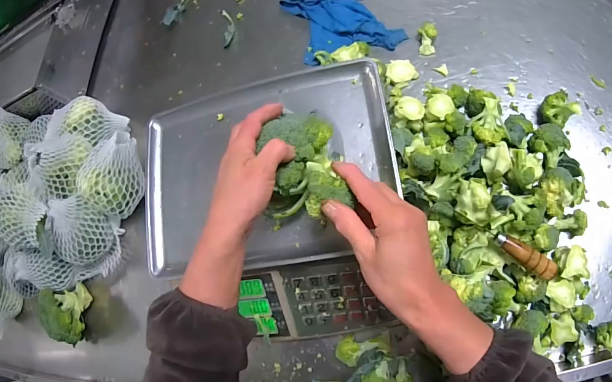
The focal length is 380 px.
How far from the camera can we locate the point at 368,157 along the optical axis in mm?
443

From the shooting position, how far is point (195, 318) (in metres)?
0.286

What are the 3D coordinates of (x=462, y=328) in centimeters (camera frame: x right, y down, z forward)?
(13.0, 11.4, 28.1)

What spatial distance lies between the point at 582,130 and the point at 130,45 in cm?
92.1

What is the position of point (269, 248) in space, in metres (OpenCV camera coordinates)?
(-0.045, 0.069, 0.450)

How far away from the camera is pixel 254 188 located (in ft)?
1.048

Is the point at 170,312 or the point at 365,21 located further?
the point at 365,21

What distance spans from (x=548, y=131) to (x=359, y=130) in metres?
0.270

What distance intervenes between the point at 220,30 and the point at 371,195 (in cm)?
54.6

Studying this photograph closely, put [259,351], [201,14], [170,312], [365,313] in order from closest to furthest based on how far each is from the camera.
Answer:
[170,312] → [365,313] → [259,351] → [201,14]

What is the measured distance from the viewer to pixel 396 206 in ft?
0.966

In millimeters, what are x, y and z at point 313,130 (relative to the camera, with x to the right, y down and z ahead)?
(7, -60, 368)

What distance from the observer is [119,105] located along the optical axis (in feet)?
2.332

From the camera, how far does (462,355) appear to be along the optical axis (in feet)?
0.894

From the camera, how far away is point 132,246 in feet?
2.053

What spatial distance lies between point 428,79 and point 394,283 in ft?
1.275

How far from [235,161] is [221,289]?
0.113 m

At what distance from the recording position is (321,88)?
1.587ft

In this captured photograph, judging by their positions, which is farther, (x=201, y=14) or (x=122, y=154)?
(x=201, y=14)

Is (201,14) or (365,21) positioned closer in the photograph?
(365,21)

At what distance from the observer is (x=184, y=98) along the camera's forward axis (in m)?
0.668

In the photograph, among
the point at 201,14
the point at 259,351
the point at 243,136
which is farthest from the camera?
the point at 201,14

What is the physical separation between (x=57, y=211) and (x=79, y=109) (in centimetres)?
19.6
